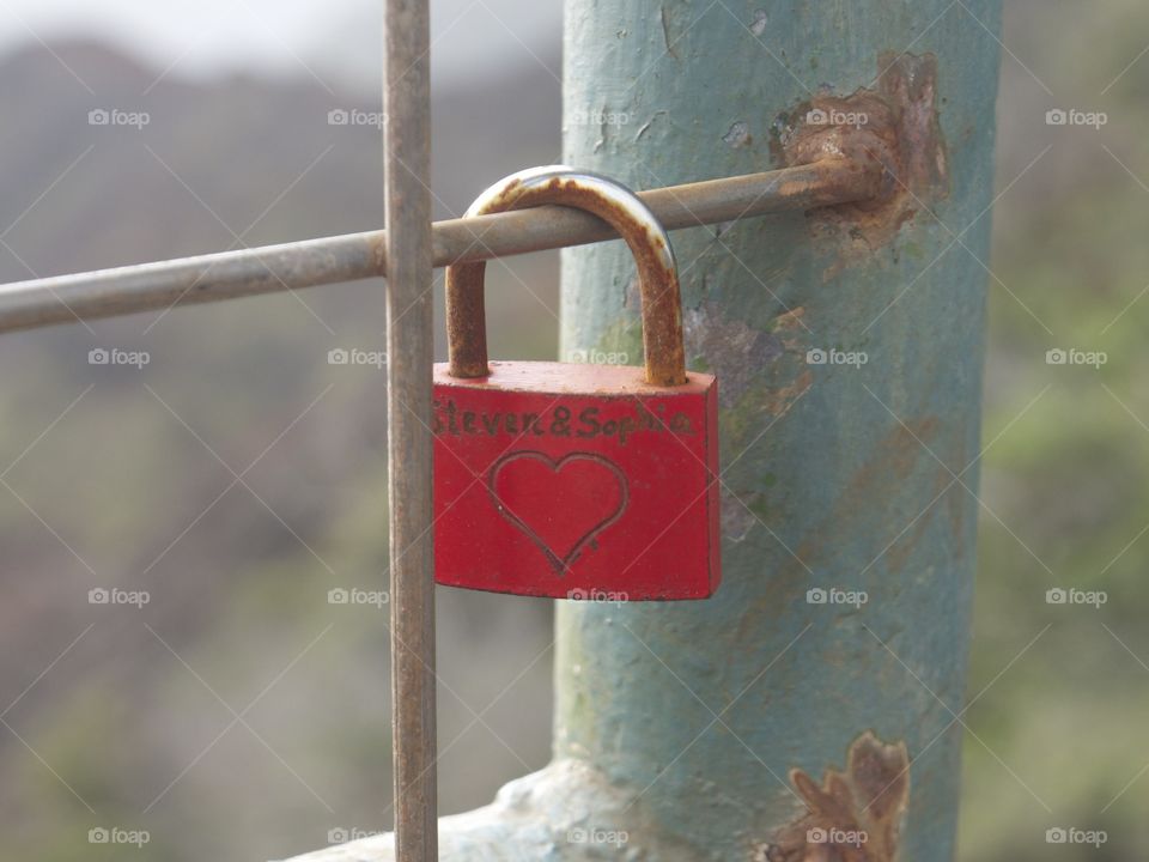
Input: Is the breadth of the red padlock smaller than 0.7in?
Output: no
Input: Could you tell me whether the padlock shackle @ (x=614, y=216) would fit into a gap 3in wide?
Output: yes
